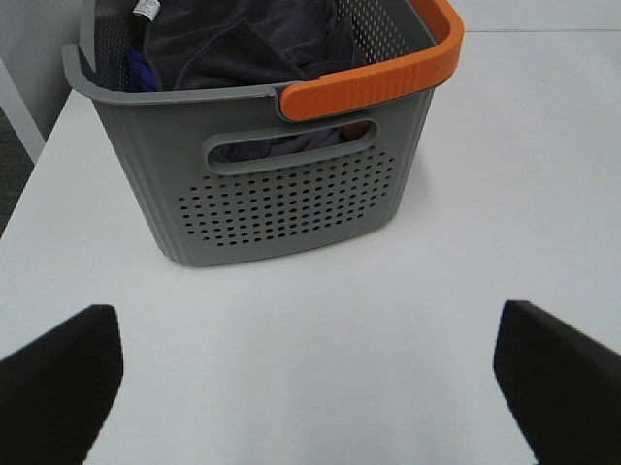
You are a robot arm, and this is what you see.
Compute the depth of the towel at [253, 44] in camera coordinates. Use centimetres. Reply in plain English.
About 47.8cm from the camera.
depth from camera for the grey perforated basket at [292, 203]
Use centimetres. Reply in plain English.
Somewhere near 37.2cm.
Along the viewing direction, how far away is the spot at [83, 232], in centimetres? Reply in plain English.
45.1cm.
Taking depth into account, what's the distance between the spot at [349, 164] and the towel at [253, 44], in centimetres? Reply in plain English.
Estimated: 19.7cm.
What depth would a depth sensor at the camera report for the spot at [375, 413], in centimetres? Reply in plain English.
Depth: 34.4cm.
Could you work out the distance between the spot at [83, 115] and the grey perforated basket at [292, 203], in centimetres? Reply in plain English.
33.6cm
